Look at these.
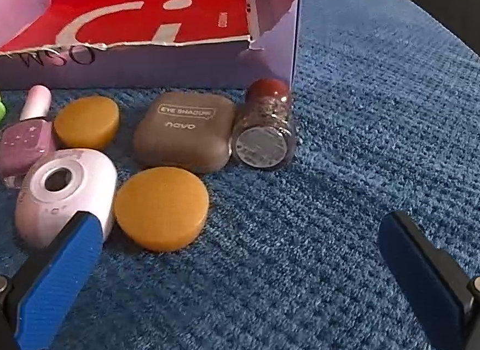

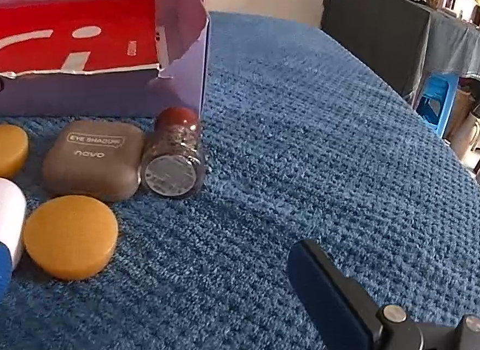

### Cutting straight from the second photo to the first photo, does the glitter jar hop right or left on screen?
right

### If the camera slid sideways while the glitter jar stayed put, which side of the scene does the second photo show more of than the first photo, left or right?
right

